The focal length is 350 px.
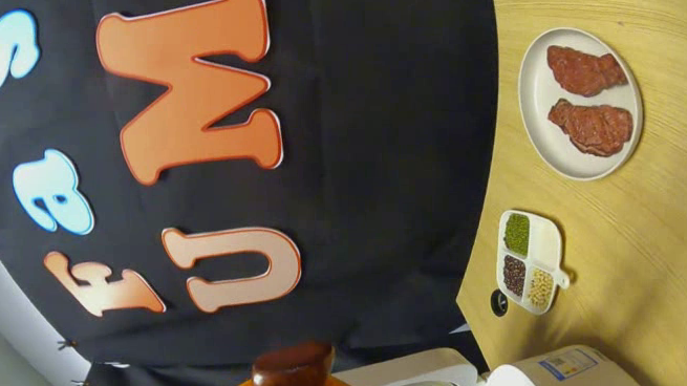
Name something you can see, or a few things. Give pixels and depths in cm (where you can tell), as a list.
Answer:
- wooden table (681,189)
- spoon (292,376): 9.4 cm

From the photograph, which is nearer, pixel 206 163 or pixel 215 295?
pixel 206 163

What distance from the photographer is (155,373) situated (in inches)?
32.10

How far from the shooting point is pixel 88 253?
1.883ft

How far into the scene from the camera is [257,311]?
756 millimetres

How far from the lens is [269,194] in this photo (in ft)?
2.049

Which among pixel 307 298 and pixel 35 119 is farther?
pixel 307 298

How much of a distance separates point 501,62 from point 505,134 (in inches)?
5.82

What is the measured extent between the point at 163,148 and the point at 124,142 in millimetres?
77

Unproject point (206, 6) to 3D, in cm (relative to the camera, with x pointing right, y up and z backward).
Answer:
(-20.0, 35.2, -43.7)

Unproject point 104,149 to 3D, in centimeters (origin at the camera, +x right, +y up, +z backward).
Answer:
(-42.9, 10.5, -50.1)

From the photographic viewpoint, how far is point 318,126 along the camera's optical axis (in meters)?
0.588

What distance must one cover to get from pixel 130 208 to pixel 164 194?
8.2cm

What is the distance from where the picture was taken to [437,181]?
0.705m

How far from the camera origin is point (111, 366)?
776 millimetres

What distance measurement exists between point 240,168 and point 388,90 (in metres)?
0.312

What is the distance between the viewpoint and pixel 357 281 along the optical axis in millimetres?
791

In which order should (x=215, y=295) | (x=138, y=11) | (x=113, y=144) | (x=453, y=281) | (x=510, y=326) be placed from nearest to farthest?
(x=138, y=11) < (x=113, y=144) < (x=510, y=326) < (x=215, y=295) < (x=453, y=281)
